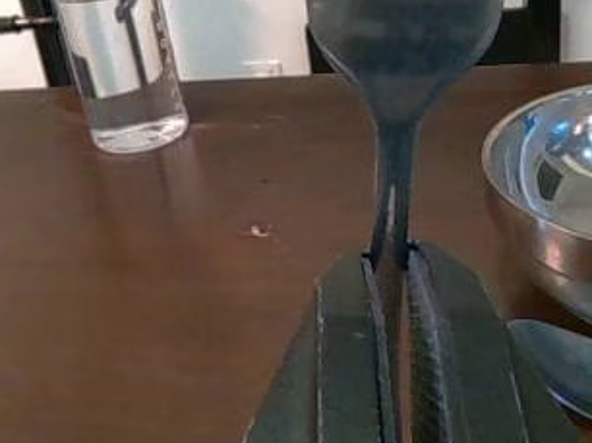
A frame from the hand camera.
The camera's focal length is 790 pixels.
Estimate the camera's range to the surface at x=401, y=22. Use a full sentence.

The surface at x=401, y=22 has a depth from the camera of 11.2 centimetres.

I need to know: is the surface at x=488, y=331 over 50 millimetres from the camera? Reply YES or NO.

YES

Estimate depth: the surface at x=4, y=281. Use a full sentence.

Relative to the camera, the surface at x=4, y=281 sits at a depth of 43.1 centimetres.

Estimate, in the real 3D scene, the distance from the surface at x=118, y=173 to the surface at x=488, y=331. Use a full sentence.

From the surface at x=118, y=173 to the surface at x=488, y=331 it is 47.8 centimetres.

